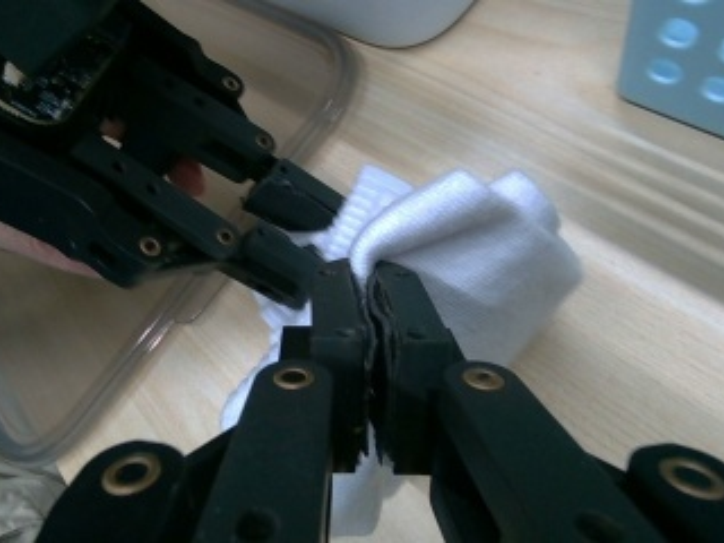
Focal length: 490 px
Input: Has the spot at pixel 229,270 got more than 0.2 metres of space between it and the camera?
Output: no
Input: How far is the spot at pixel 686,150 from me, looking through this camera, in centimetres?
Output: approximately 16.4 centimetres
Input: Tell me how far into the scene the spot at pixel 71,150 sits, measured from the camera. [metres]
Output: approximately 0.116 metres
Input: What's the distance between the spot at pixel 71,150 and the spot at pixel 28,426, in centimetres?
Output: approximately 15.1 centimetres
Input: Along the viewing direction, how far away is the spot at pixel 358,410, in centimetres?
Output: approximately 7.6 centimetres
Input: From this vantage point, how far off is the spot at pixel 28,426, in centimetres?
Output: approximately 20.3 centimetres
